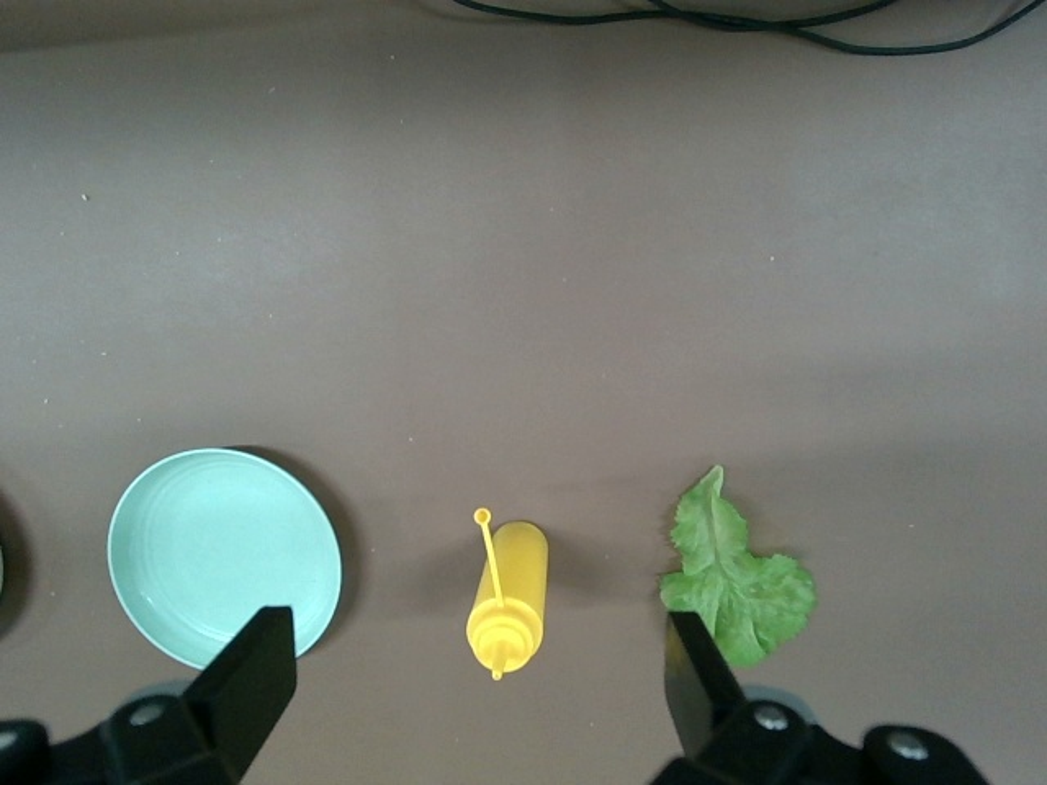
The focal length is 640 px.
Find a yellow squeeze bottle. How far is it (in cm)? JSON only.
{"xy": [506, 597], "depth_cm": 39.4}
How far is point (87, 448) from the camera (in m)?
0.54
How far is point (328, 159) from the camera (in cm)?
48.7
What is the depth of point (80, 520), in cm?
55.0
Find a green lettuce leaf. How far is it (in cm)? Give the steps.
Pixel: (736, 579)
Endpoints: (674, 513), (780, 643)
Apparent size = sqrt((780 - 674)^2 + (643 - 513)^2) = 168 px
Actual size ≈ 14.1 cm
Depth = focal length * actual size / apparent size = 640 * 14.1 / 168 = 53.7 cm
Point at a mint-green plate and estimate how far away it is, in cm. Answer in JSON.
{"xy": [224, 556], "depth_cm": 54.0}
